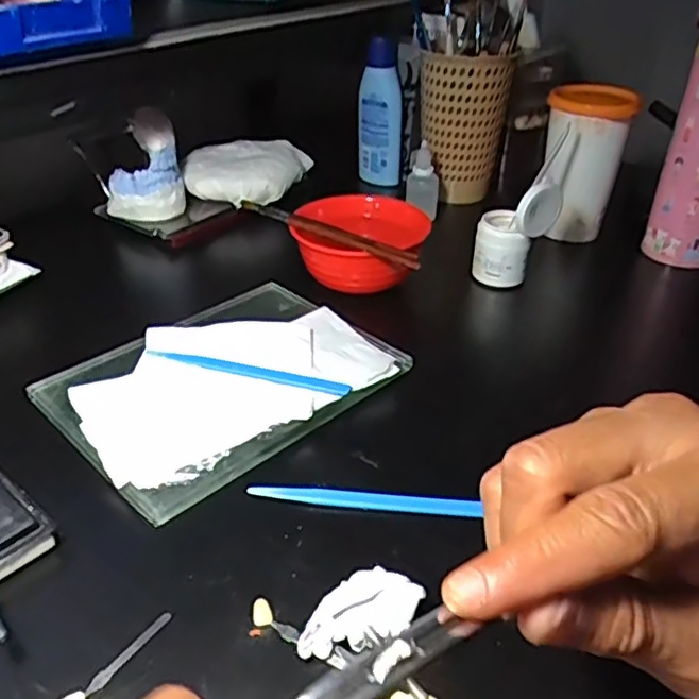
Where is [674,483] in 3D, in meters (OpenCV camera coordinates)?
(0.083, 0.034, 0.171)

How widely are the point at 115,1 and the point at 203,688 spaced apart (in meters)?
0.390

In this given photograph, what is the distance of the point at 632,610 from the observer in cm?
17.0

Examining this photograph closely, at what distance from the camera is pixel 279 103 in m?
0.786

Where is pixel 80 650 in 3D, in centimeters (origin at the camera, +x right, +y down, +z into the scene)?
(-11.5, 12.8, 28.6)

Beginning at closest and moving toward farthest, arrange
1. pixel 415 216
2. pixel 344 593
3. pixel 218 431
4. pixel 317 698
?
pixel 317 698
pixel 344 593
pixel 218 431
pixel 415 216

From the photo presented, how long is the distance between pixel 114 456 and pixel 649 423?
0.275 m

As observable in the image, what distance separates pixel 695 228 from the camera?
1.834 feet

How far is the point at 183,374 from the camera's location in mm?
425

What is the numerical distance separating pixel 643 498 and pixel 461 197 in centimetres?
55.5

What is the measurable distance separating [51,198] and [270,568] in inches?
16.44

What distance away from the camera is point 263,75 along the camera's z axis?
0.759 metres

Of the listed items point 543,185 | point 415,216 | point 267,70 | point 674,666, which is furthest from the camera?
point 267,70

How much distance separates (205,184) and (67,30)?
9.48 inches

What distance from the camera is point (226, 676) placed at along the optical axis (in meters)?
0.279

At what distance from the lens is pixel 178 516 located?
0.346 metres

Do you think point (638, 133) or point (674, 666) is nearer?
point (674, 666)

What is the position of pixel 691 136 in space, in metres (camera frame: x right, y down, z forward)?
(0.269, -0.168, 0.528)

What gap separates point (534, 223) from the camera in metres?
0.509

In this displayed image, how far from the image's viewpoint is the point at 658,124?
2.097ft

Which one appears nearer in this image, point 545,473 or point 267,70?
point 545,473

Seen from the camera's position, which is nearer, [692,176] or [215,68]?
[692,176]

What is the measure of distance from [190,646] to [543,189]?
0.386 meters
